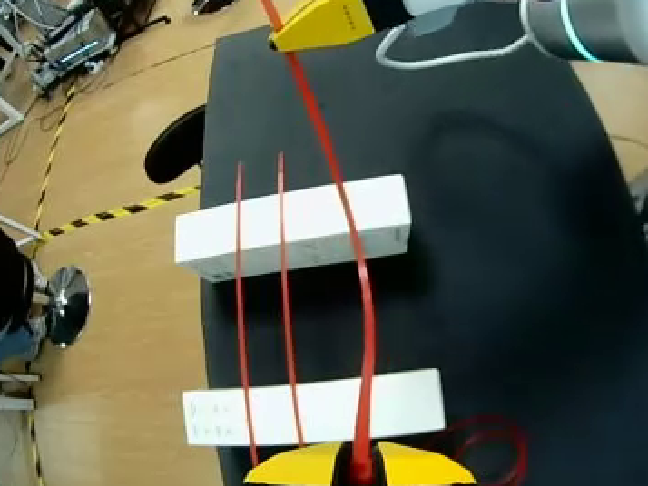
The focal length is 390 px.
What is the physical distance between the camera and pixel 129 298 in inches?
56.32

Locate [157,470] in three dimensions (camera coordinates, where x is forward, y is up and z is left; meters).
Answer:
(1.185, -0.843, 0.668)

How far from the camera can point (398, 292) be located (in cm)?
49.3

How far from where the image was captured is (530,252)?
18.82 inches

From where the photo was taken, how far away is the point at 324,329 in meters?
0.495

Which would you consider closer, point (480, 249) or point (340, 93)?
point (480, 249)

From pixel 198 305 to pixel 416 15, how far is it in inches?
52.94

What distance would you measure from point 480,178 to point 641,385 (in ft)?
1.304

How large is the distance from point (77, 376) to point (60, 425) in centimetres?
27.7

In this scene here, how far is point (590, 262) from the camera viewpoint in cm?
45.7

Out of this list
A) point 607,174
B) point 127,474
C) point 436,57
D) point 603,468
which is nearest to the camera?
point 603,468

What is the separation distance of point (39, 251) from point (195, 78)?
1.209 metres

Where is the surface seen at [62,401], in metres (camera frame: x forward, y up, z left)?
(1.353, -0.676, 1.225)

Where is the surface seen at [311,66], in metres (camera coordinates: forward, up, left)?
(0.644, 0.320, 0.029)

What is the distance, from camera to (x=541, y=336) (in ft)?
1.444

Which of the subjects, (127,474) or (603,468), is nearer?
(603,468)

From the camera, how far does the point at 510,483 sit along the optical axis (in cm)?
38.3

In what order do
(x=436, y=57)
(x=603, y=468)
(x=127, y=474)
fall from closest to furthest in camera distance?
(x=603, y=468) < (x=436, y=57) < (x=127, y=474)

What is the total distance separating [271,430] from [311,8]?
1.201 feet

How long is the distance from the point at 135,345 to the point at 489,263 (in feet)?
4.478

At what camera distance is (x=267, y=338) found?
50.2 cm

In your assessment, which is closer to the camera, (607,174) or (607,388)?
(607,388)

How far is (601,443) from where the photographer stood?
372 millimetres
